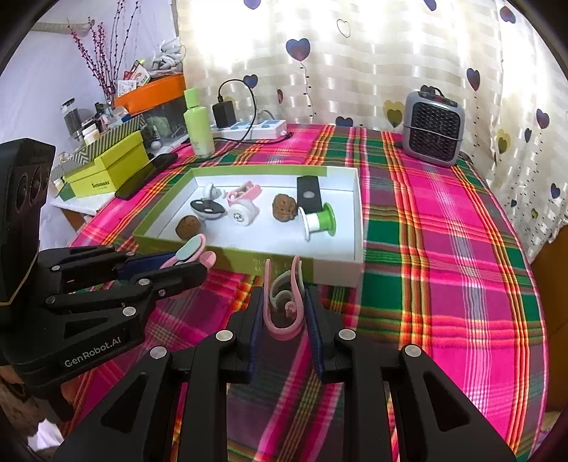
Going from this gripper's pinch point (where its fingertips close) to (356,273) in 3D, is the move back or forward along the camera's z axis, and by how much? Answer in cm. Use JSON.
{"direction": "forward", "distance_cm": 3.4}

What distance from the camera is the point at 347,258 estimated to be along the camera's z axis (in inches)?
7.90

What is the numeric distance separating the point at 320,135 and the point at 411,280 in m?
0.38

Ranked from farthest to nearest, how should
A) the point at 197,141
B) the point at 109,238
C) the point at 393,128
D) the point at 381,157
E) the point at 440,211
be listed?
the point at 393,128 > the point at 197,141 > the point at 381,157 > the point at 109,238 > the point at 440,211

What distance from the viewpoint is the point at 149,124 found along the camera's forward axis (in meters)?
0.52

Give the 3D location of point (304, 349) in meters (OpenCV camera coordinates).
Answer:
(0.016, 0.083, 0.148)

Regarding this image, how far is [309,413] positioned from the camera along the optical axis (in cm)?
11.2

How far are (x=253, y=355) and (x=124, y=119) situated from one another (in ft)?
2.46

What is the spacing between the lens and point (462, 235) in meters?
0.20

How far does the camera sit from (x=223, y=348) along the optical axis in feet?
0.23

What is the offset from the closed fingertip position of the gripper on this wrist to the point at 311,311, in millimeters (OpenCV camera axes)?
(12, -3, -33)

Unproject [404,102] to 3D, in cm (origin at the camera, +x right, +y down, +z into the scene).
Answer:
(30.4, -33.9, 40.3)

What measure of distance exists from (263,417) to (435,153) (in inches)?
17.53

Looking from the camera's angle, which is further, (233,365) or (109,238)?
(109,238)

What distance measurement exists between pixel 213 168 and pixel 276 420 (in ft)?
1.00

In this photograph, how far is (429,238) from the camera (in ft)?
0.67

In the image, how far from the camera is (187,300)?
187mm

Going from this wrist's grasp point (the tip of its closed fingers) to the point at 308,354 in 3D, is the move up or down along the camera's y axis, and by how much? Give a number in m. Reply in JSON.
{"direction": "down", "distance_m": 0.049}

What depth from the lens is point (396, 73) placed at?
362 millimetres

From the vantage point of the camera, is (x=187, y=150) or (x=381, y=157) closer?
(x=381, y=157)

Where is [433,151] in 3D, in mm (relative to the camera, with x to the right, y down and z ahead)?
(275, -157, 304)

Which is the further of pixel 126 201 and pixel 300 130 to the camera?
pixel 300 130

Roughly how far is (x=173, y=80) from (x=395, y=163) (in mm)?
613

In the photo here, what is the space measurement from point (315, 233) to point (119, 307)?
0.624 feet

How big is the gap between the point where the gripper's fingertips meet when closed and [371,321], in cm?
8.0

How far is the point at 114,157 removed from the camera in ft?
1.22

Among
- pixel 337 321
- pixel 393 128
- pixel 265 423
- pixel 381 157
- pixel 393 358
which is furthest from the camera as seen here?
pixel 393 128
